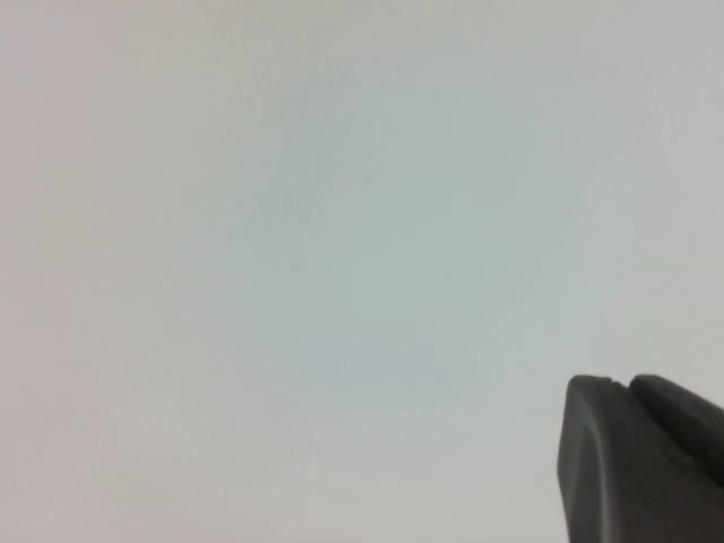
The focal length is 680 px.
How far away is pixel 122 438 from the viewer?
0.422m

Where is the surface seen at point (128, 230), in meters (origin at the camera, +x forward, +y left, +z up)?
(0.386, 0.127, 0.028)

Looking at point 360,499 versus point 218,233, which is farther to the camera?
point 360,499

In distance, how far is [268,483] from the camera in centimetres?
42.7

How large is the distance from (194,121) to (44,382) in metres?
0.183

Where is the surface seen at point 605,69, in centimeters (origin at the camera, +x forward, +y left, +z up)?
(35.5, -12.9, 10.8)

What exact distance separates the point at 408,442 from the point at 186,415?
5.35 inches

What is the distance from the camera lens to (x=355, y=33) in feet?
1.162

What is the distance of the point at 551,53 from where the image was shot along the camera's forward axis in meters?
0.354

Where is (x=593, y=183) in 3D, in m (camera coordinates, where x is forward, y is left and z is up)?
(0.371, -0.128, 0.052)

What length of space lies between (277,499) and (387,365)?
113mm

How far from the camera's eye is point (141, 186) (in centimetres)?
37.9

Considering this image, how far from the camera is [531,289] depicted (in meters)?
0.387

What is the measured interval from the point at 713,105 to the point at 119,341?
35.1 centimetres

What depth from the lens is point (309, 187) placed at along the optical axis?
1.234 ft

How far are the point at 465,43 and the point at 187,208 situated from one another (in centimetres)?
17.3

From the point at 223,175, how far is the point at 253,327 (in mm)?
89

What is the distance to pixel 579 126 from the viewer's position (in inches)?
14.30

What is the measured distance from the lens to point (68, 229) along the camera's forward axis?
1.271 feet

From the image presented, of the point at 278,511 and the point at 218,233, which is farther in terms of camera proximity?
the point at 278,511

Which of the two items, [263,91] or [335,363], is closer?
[263,91]
